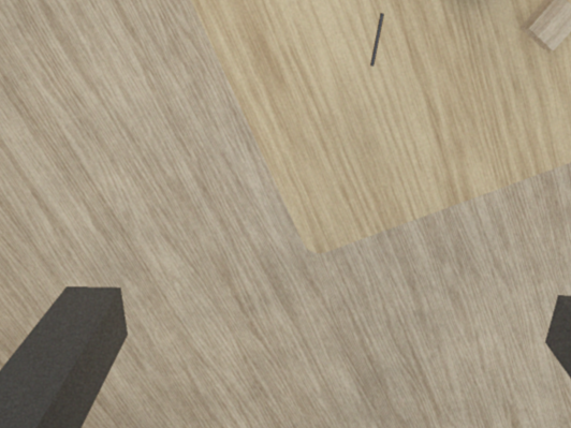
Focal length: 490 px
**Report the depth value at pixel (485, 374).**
About 21 inches

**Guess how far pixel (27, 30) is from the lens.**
About 16 inches

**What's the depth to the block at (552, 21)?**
About 15 inches

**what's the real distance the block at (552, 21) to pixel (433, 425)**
About 17 inches

